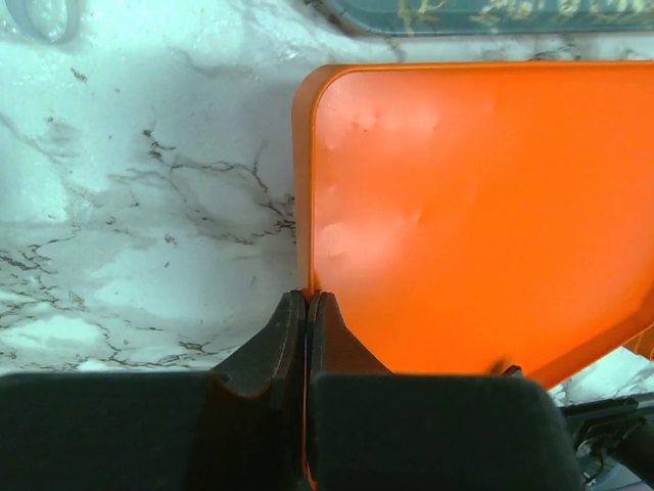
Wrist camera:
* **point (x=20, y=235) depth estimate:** 18.0 cm
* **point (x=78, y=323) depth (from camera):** 20.6 cm
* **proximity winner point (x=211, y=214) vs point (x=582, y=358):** point (x=211, y=214)
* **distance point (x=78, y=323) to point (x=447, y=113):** 20.7 cm
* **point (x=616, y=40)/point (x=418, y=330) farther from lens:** point (x=616, y=40)
